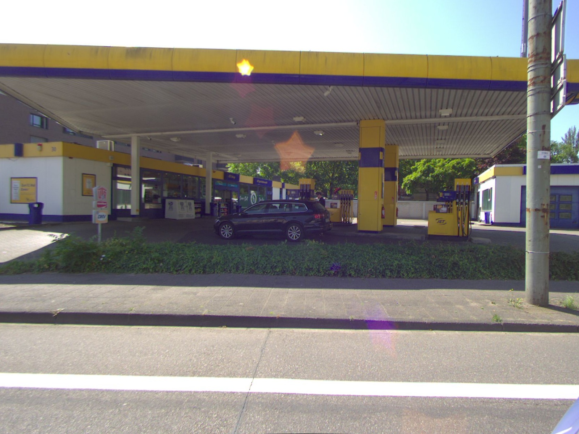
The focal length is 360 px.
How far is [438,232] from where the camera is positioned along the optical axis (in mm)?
13710

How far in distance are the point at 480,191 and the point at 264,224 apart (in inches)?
1278

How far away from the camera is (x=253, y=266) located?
7775mm

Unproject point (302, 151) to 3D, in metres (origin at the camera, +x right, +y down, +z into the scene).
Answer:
(0.90, -4.36, 24.92)

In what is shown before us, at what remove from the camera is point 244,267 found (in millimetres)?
7793

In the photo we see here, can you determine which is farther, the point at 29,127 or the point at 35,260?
the point at 29,127

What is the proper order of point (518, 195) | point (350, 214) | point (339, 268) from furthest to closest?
point (518, 195)
point (350, 214)
point (339, 268)

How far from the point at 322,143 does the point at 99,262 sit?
15.5 m

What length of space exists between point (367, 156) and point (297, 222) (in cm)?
420

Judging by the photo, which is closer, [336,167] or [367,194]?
[367,194]

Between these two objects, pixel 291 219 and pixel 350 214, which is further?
pixel 350 214

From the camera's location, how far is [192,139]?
2066cm

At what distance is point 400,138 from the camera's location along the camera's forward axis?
1890cm

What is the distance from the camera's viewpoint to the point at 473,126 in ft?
51.1

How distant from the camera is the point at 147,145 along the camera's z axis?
2353 cm

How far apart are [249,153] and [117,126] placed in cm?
1030

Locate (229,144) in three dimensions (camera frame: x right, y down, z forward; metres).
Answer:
(-3.68, -4.31, 22.21)

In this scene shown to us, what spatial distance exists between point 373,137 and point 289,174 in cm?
3541

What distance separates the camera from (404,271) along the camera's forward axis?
24.7ft

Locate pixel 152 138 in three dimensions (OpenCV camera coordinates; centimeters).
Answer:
(-771, -429, 2069)

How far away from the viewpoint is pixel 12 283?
6927 millimetres

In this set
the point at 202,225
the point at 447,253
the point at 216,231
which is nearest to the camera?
the point at 447,253

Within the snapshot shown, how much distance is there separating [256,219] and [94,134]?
40.2 feet
